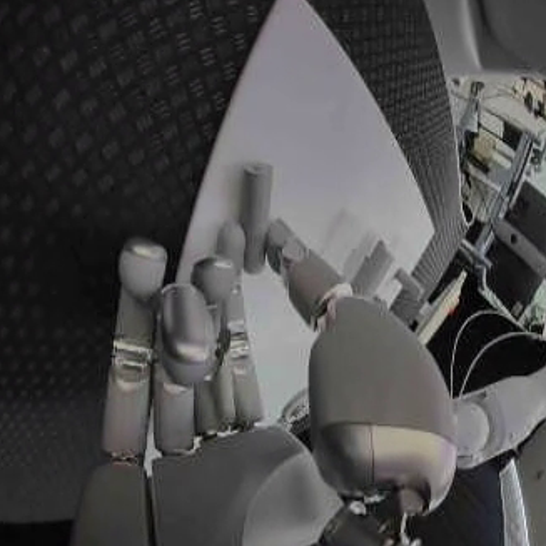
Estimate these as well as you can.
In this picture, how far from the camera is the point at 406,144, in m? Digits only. 0.18
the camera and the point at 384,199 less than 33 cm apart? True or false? True.
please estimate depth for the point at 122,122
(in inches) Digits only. 3
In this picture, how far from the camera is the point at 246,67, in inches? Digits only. 3
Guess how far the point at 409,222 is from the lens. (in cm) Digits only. 25
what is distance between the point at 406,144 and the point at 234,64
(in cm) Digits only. 17
